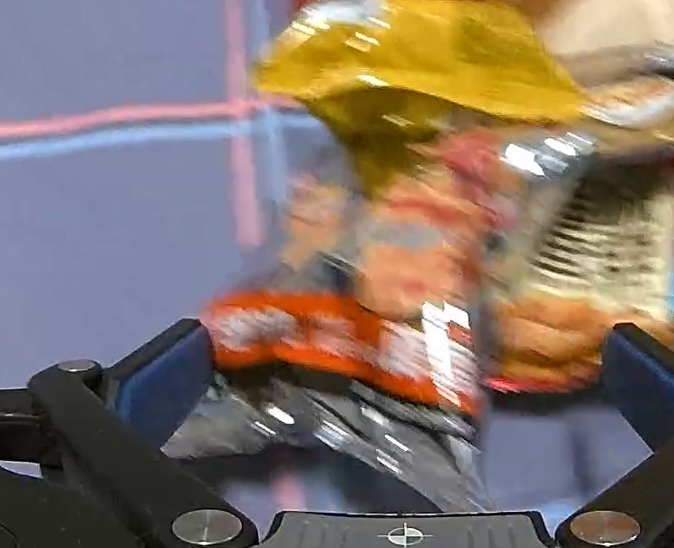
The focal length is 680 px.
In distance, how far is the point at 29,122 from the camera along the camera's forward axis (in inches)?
9.82

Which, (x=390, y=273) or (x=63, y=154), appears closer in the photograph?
(x=390, y=273)

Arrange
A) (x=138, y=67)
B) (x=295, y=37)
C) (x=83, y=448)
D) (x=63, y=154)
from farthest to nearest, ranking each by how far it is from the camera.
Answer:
1. (x=138, y=67)
2. (x=63, y=154)
3. (x=295, y=37)
4. (x=83, y=448)

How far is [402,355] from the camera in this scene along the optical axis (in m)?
0.135

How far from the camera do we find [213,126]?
25.4 cm

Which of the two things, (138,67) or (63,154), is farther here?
(138,67)

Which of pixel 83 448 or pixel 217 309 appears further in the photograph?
pixel 217 309

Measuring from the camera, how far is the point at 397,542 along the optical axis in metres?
0.065

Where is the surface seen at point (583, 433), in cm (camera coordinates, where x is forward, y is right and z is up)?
(19.0, 7.2, -5.0)

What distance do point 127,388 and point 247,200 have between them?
13.3 cm

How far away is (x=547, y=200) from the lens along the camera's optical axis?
17.6 cm

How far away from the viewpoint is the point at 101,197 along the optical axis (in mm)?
231

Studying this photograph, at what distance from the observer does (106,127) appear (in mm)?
251

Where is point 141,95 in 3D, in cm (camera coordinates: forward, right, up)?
(26.1, -8.1, 7.0)

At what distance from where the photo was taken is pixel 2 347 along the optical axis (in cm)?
19.5

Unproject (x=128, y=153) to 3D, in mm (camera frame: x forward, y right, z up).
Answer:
(244, -79, 43)

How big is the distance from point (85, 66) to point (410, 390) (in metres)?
0.216

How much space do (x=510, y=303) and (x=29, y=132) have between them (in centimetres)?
19.3

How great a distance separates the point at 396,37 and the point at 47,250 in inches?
5.30

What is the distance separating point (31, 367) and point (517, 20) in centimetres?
18.3

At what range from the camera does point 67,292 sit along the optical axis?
0.208 meters

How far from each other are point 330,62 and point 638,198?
0.349 ft

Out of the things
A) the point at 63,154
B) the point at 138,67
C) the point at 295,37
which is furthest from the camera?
the point at 138,67
